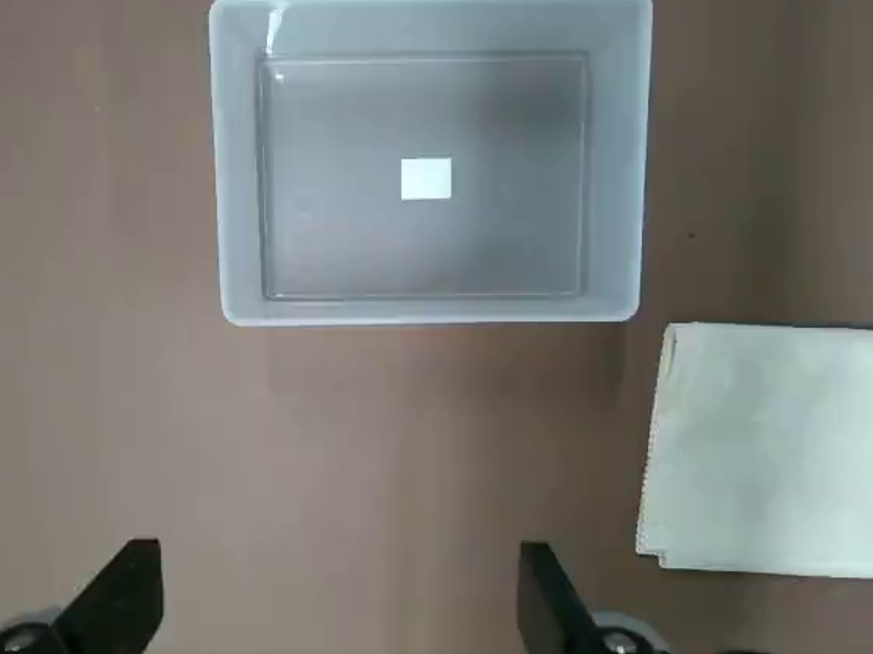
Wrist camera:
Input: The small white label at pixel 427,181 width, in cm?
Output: 4.4
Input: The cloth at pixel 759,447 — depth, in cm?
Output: 56.7
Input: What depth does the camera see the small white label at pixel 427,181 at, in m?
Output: 0.554
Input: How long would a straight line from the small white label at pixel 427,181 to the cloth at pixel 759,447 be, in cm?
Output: 40.0
